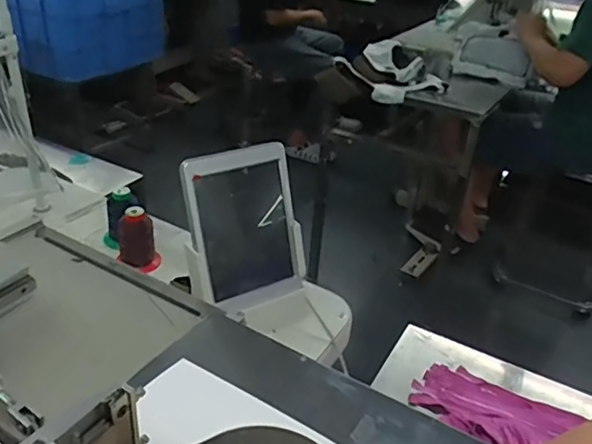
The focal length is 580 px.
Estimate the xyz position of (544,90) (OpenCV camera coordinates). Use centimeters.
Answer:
(102.7, -54.5, 238.9)

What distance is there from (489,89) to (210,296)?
1651 millimetres

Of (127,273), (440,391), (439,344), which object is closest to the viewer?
(127,273)

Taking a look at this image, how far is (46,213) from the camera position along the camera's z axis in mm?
1050

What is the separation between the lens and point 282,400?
21.21 inches

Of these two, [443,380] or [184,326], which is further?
[443,380]

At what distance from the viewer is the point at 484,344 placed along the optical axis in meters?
2.13

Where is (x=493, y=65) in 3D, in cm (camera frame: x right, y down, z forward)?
(80.6, -63.7, 235.5)

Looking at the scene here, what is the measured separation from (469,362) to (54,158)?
4.803 feet

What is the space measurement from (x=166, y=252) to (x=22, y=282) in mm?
408

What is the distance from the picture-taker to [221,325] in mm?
621

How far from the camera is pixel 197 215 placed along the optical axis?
0.73m

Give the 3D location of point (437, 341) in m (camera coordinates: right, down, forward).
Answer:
(0.254, 0.215, 1.038)

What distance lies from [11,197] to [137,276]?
470 mm

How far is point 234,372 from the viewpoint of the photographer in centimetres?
56.8

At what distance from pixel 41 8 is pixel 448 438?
264.6 cm

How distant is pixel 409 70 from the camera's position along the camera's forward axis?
205.8 cm

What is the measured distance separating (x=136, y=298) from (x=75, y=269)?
0.10 metres

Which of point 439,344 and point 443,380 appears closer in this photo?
point 443,380

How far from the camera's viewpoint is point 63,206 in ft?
3.46

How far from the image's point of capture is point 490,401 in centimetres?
89.6

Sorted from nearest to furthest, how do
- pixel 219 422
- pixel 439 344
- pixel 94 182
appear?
1. pixel 219 422
2. pixel 439 344
3. pixel 94 182

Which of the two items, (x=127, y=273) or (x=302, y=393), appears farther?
(x=127, y=273)
